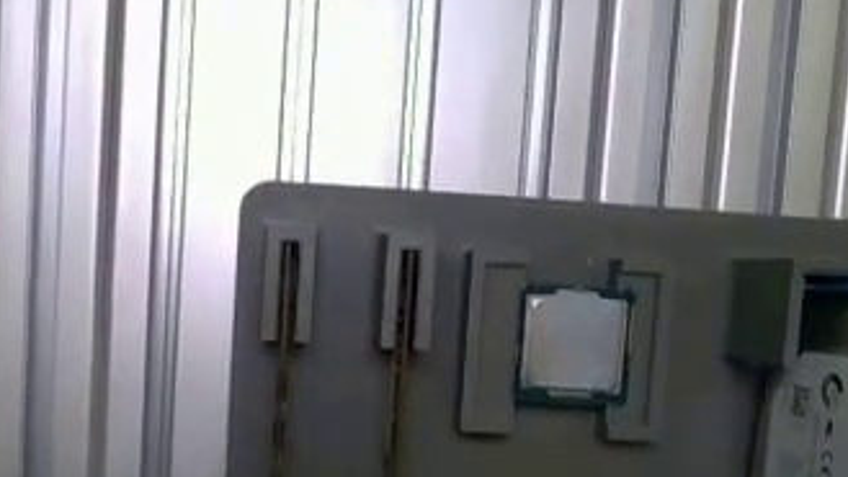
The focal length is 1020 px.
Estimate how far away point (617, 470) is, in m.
0.330
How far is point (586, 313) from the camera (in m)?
0.313
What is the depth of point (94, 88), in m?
0.321
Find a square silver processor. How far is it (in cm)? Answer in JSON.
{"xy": [570, 362], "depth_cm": 31.5}
